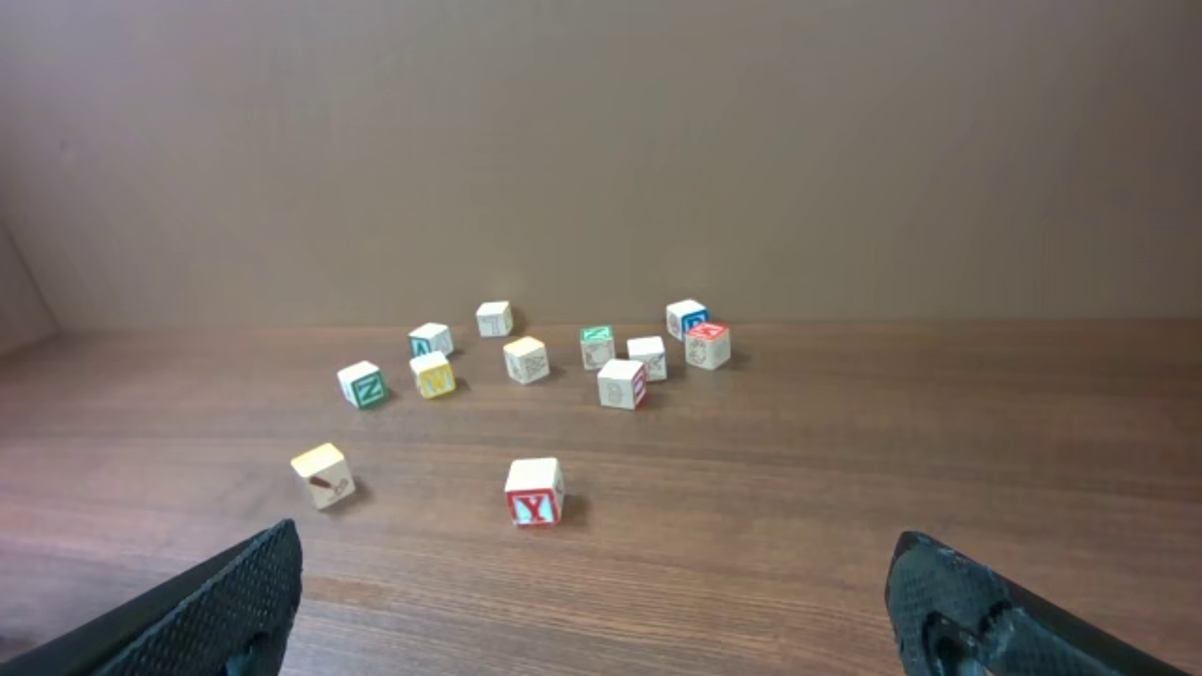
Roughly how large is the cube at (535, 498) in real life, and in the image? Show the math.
Physical size ~ 4.1 cm
Endpoints: (535, 459), (535, 524)
Size in the image = 524 - 459 = 65 px
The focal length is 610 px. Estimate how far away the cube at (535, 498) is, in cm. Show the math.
Depth = focal length * physical size / size in the image = 610 * 4.1 / 65 = 38.5 cm
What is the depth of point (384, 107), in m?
0.621
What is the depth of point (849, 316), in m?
0.599
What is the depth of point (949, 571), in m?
0.080
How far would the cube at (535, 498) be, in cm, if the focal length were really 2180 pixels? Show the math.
Depth = focal length * physical size / size in the image = 2180 * 4.1 / 65 = 137.5 cm
